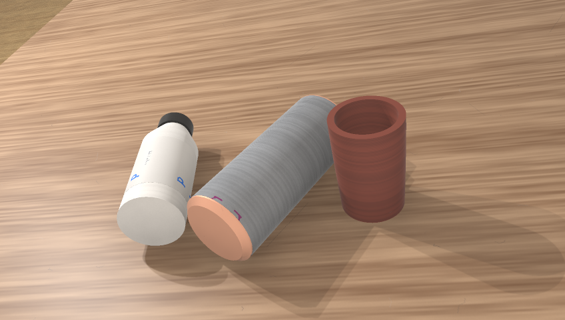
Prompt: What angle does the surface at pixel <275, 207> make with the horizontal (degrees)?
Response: 79

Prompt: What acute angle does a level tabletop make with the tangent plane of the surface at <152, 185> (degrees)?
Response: 15

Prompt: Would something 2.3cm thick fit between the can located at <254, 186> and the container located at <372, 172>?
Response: No.

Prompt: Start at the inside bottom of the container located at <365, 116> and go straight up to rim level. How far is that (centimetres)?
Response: 6.8

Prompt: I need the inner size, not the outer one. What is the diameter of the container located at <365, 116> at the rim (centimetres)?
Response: 4.0

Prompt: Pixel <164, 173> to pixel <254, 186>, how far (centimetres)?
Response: 7.5

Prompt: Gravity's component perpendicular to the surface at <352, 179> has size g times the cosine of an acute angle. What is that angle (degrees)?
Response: 88

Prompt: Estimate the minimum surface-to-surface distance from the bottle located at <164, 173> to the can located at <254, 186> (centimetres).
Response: 0.7

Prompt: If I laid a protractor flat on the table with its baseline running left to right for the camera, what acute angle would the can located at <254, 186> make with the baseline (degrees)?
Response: 55

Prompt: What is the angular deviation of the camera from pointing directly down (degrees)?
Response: 53

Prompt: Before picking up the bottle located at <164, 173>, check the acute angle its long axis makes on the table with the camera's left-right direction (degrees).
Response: 88

